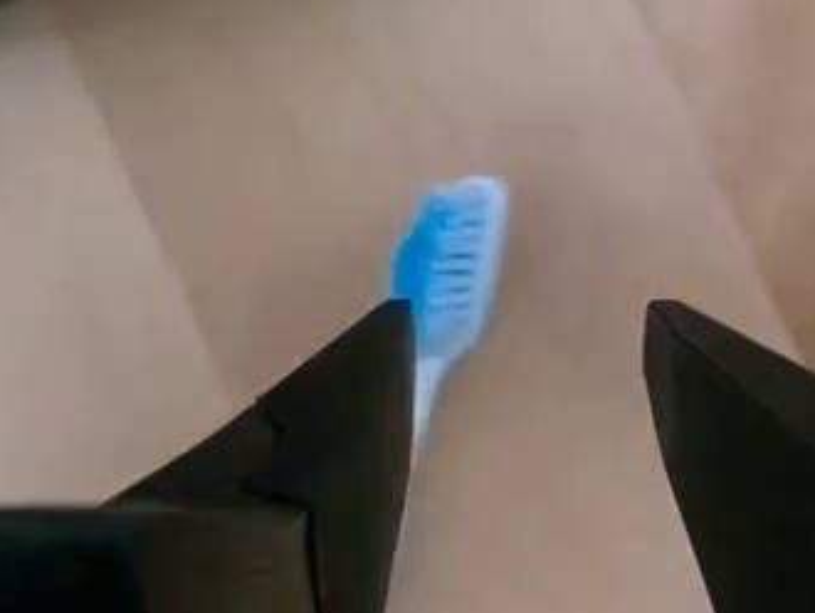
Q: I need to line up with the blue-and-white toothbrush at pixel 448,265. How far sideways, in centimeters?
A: left 1.3
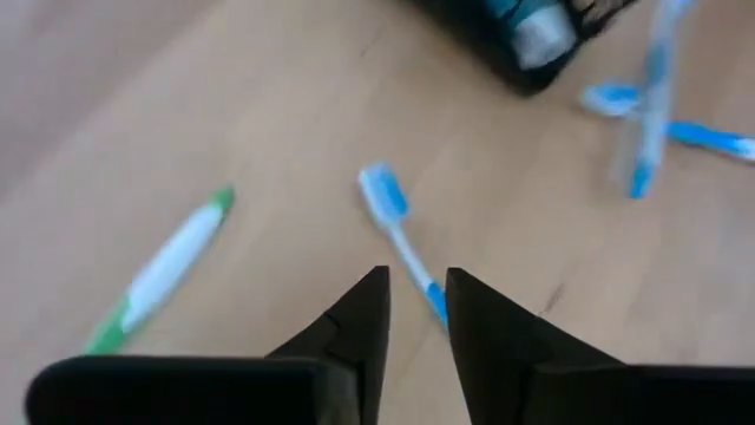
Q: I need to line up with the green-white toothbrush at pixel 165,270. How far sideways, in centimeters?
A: left 10.6
